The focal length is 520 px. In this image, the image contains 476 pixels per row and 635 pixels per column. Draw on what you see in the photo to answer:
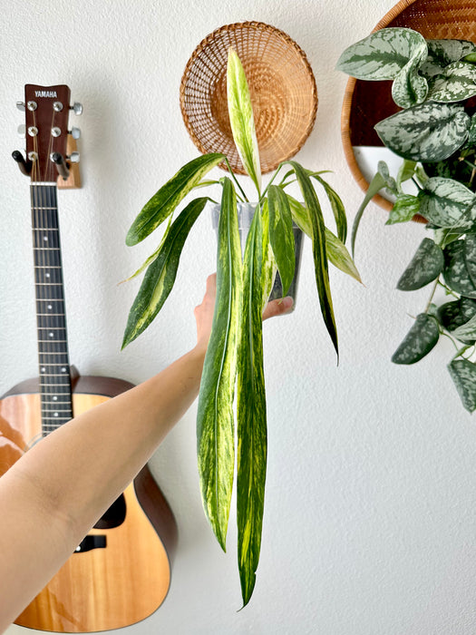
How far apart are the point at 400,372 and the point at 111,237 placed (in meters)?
0.75

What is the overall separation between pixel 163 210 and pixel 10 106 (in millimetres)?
713

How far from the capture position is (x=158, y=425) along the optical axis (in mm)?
732

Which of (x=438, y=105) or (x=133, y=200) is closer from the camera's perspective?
(x=438, y=105)

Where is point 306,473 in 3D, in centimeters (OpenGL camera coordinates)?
(17, -39, -130)

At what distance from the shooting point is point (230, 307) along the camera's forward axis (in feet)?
1.96

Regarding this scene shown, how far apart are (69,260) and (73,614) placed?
83 cm

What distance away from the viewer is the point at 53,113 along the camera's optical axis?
1060 mm

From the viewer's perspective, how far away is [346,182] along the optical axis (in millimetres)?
1171

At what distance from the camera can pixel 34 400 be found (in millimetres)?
1187

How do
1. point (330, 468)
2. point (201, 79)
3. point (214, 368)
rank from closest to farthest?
point (214, 368)
point (201, 79)
point (330, 468)

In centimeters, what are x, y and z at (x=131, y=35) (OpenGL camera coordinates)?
(-24, 62, -115)

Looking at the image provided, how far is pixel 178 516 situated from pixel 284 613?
0.39m

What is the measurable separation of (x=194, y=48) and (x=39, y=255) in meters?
0.56

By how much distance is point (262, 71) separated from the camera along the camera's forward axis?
109cm

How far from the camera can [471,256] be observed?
84cm

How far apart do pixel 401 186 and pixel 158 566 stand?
3.25 feet

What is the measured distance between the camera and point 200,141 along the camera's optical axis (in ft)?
3.59

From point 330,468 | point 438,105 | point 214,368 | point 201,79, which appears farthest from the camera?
point 330,468

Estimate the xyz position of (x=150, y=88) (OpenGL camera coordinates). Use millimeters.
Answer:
(-193, 508, -1162)

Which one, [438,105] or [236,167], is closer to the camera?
[438,105]

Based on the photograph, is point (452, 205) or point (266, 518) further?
point (266, 518)

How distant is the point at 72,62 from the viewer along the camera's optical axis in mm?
1161
